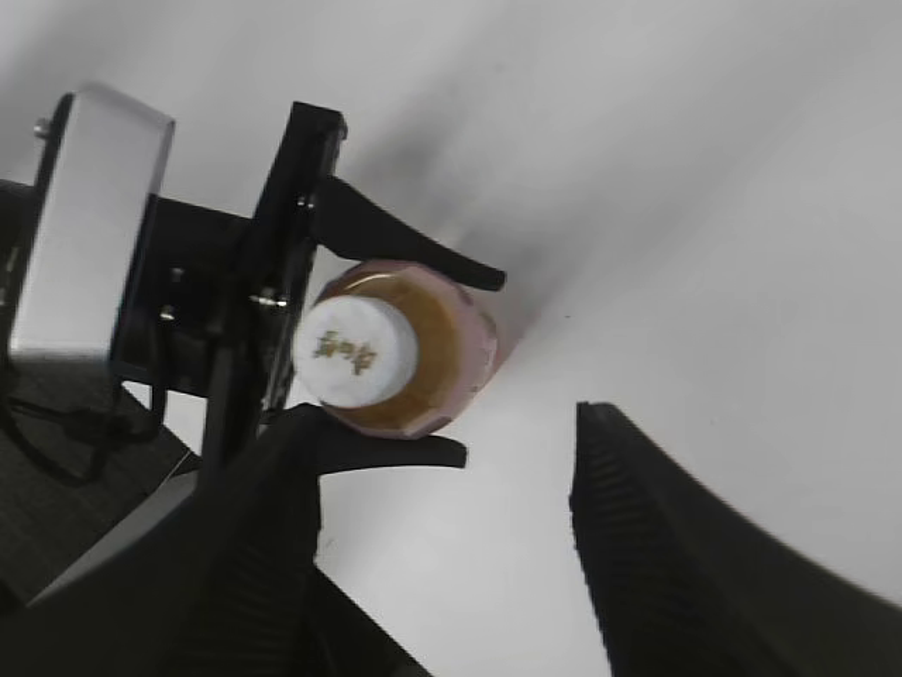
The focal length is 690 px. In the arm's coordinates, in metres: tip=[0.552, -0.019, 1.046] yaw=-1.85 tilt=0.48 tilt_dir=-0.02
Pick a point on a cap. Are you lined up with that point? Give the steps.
Cap: at (355, 349)
Going straight down, the gripper lands at: (502, 376)
Gap right in the picture: about -0.029 m
Gap up in the picture: about 0.019 m
Picture right, in the arm's axes = (cos(yaw), sin(yaw)) = (cos(-1.85), sin(-1.85)) = (-0.276, -0.961)
Picture up, in the arm's axes = (-sin(yaw), cos(yaw)) = (0.961, -0.276)
Move = gap right * picture right + gap up * picture up = -0.029 * (-0.276, -0.961) + 0.019 * (0.961, -0.276) = (0.026, 0.023) m
New position = tip + move = (0.552, -0.019) + (0.026, 0.023) = (0.578, 0.004) m
Length of the move = sqrt(0.026^2 + 0.023^2) = 0.035 m
Lined up (within 0.02 m)? 0.035 >= 0.02, so no
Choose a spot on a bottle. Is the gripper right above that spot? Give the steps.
Bottle: at (396, 349)
Going straight down, the gripper lands at: (502, 376)
Gap right in the picture: about -0.019 m
Gap up in the picture: about 0.019 m
Picture right, in the arm's axes = (cos(yaw), sin(yaw)) = (cos(-1.85), sin(-1.85)) = (-0.276, -0.961)
Picture up, in the arm's axes = (-sin(yaw), cos(yaw)) = (0.961, -0.276)
Move = gap right * picture right + gap up * picture up = -0.019 * (-0.276, -0.961) + 0.019 * (0.961, -0.276) = (0.024, 0.013) m
New position = tip + move = (0.552, -0.019) + (0.024, 0.013) = (0.576, -0.006) m
Length of the move = sqrt(0.024^2 + 0.013^2) = 0.027 m
Lined up (within 0.02 m)? 0.027 >= 0.02, so no
